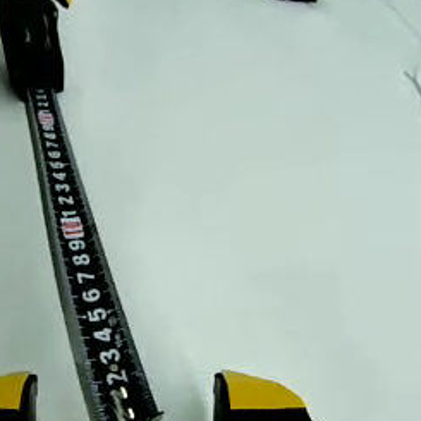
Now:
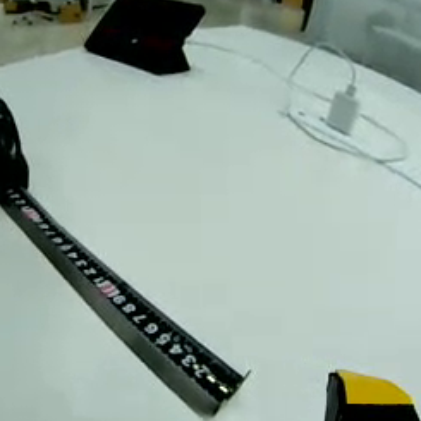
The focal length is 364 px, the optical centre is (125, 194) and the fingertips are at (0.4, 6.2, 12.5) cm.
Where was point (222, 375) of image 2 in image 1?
[137, 395]
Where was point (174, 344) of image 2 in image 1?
[105, 327]
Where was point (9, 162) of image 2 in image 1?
[44, 56]
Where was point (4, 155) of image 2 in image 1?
[39, 48]
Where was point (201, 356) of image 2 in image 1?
[127, 359]
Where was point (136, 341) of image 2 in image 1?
[67, 303]
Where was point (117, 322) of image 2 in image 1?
[61, 272]
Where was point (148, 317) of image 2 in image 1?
[96, 279]
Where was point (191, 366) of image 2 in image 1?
[108, 366]
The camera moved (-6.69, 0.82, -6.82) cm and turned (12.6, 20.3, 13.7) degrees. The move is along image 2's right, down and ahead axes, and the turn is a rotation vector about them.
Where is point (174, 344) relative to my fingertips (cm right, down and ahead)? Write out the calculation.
Match in image 1: (105, 327)
Lens distortion: large, but it mostly cancels out here
With the camera's turn undone = (105, 327) rotated by (-12.6, -20.3, -13.7) degrees = (8, 461)
Parallax in x = 8 - 174 = -166 px
Pixels from centre = 8 - 125 = -117 px
Depth = (focal length * move right - pixels from centre * move ahead) / parallax = (364 * (-6.69) - (-117) * (-6.82)) / (-166) = (-2435.16 - 797.94) / (-166) = -3233.1 / (-166) = 19.5 cm
Right of the camera ~ 2.8 cm
Down from the camera ~ 8.6 cm
From the fingertips = (right, down, depth) - fingertips = (2.8, 8.6, 19.5) - (0.4, 6.2, 12.5) = (2.4, 2.4, 7.0) cm
Between the fingers? no
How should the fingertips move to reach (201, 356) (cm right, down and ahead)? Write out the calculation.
Match in image 1: (127, 359)
Lens distortion: large, but it mostly cancels out here
With the camera's turn undone = (127, 359) rotated by (-12.6, -20.3, -13.7) degrees = (43, 490)
Parallax in x = 43 - 201 = -158 px
Pixels from centre = 43 - 125 = -82 px
Depth = (focal length * move right - pixels from centre * move ahead) / parallax = (364 * (-6.69) - (-82) * (-6.82)) / (-158) = (-2435.16 - 559.24) / (-158) = -2994.4 / (-158) = 19.0 cm
Right of the camera ~ 4.3 cm
Down from the camera ~ 9.2 cm
From the fingertips = (right, down, depth) - fingertips = (4.3, 9.2, 19.0) - (0.4, 6.2, 12.5) = (3.9, 3.0, 6.5) cm
Between the fingers? no
